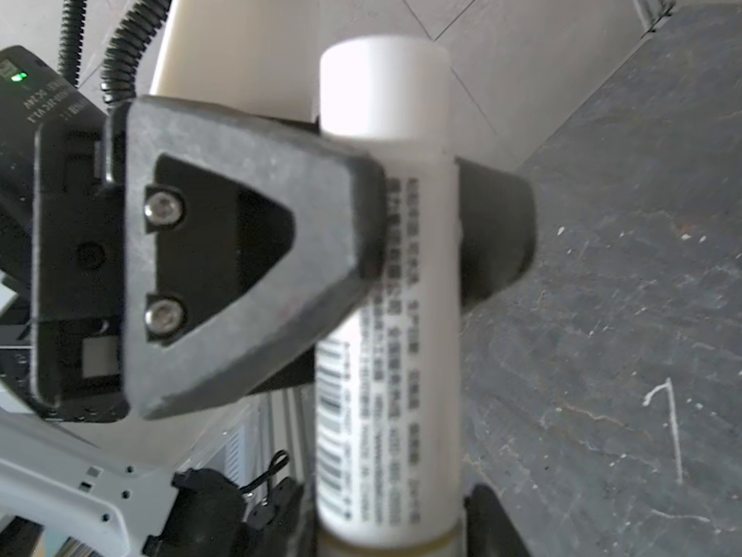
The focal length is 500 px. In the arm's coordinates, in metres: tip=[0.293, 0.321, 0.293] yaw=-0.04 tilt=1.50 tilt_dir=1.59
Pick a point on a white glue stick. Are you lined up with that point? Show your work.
White glue stick: at (387, 392)
Spot straight below the gripper: (389, 505)
Offset right in the picture ≈ 0.017 m
Offset up in the picture ≈ 0.000 m
Picture right, in the arm's axes = (cos(yaw), sin(yaw)) = (cos(-0.04), sin(-0.04)) = (0.999, -0.040)
Picture up, in the arm's axes = (-sin(yaw), cos(yaw)) = (0.040, 0.999)
Move = offset right × picture right + offset up × picture up = 0.017 × (0.999, -0.040) + 0.000 × (0.040, 0.999) = (0.017, -0.001) m
Target = tip + move = (0.293, 0.321) + (0.017, -0.001) = (0.310, 0.320) m
Distance to move = √(0.017² + (-0.001)²) = 0.017 m
Lined up (within 0.02 m)? 0.017 < 0.02, so yes
